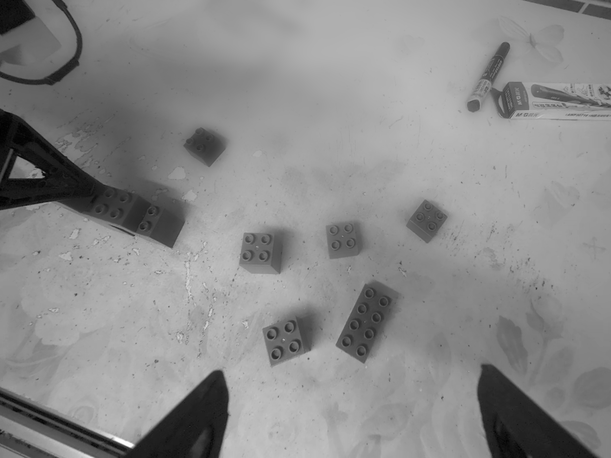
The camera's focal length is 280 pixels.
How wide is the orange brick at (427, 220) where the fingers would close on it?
roughly 31mm
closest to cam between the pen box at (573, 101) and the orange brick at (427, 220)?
the orange brick
